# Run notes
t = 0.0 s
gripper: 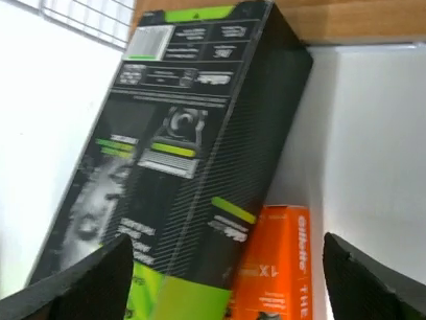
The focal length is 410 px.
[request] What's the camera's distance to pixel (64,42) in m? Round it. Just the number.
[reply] 0.42
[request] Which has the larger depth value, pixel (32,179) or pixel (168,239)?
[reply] pixel (32,179)
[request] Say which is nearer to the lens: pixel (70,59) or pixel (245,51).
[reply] pixel (245,51)
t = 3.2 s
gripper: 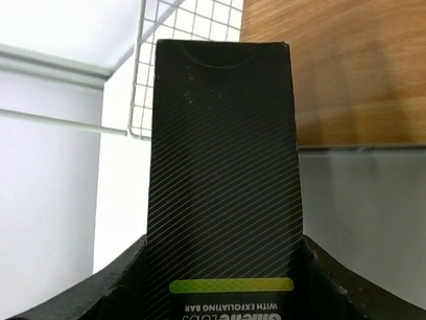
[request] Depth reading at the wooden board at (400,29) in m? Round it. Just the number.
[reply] 0.17
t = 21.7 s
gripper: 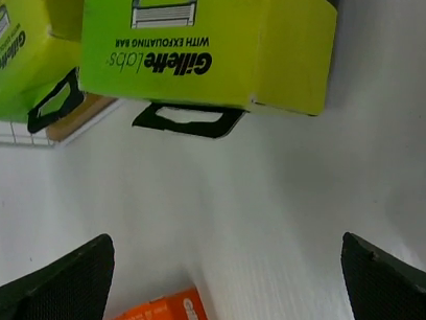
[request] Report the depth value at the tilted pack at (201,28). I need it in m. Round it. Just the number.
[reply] 0.15
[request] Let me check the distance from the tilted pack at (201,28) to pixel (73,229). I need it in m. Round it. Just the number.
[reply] 0.21
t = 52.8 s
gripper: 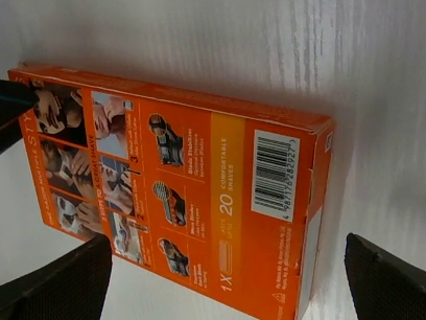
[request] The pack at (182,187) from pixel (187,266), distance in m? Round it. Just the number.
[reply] 0.04
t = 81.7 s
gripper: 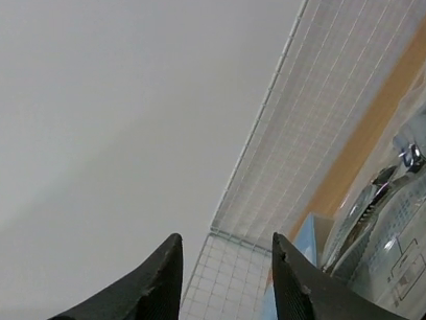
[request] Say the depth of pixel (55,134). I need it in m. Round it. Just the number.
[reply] 0.38
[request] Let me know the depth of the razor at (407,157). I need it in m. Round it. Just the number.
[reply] 0.14
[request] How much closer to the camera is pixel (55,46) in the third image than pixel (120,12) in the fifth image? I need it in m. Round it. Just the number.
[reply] 0.09
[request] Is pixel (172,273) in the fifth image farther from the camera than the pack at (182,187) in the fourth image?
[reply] no
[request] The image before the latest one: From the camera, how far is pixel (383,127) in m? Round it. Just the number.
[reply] 0.15
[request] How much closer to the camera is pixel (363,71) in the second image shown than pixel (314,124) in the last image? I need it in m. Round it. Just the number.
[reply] 0.11
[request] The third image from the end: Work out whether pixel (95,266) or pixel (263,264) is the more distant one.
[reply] pixel (263,264)
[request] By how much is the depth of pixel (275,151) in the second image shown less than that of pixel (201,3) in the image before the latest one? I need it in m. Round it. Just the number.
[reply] 0.03
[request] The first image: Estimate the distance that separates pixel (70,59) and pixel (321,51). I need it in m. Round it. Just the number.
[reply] 0.26
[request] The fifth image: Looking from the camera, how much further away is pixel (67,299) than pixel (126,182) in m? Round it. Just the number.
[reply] 0.11
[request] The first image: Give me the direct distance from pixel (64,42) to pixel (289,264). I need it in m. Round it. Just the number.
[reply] 0.33
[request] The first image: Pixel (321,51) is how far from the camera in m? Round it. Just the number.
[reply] 0.23
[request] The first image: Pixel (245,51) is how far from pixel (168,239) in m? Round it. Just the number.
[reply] 0.09
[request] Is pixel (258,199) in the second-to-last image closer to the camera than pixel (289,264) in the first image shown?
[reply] yes
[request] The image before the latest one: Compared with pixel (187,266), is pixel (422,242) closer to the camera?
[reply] yes
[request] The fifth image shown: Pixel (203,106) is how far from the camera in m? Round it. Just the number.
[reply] 0.32
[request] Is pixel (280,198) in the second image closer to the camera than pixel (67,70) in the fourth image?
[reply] yes
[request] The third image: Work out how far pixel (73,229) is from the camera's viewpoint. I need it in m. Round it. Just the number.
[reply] 0.31
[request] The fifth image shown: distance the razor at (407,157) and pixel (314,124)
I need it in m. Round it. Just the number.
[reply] 0.16
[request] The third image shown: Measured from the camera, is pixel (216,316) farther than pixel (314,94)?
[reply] yes
